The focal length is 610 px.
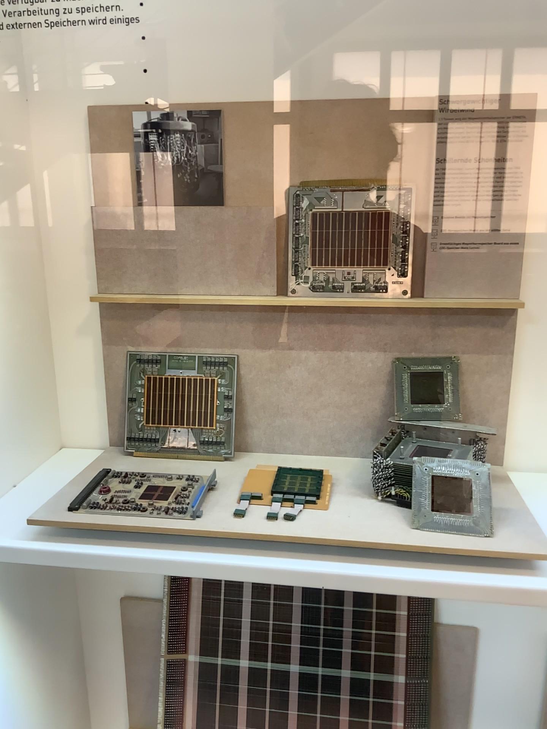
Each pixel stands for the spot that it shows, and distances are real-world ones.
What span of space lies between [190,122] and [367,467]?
64 cm

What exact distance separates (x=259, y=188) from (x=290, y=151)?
0.27ft

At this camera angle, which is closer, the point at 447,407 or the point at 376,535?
the point at 376,535

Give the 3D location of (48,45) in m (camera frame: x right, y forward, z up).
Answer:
(-0.38, 1.03, 0.53)

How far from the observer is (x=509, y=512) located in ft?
2.81

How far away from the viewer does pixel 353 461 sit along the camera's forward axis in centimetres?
103

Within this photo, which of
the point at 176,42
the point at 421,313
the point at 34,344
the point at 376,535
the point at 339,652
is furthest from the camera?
the point at 339,652

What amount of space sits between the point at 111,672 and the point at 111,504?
622mm

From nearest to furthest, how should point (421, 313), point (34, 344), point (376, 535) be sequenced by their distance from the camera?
point (376, 535) → point (421, 313) → point (34, 344)

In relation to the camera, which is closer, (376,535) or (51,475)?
(376,535)

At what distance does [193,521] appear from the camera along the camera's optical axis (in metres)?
0.85

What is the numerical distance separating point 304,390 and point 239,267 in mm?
234

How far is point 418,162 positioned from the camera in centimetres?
92

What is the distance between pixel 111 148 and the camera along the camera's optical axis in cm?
104

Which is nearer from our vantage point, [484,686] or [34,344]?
[34,344]

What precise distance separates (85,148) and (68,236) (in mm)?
161

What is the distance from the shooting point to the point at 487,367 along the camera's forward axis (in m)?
0.97

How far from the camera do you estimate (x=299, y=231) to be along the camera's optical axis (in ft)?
3.04

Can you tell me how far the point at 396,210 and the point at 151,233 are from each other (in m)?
0.40

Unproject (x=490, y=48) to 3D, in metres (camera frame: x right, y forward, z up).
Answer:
(0.30, 0.85, 0.43)

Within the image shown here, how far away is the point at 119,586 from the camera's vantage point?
49.6 inches

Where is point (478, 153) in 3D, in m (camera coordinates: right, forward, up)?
(0.31, 0.92, 0.31)

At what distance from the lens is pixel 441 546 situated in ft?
2.67
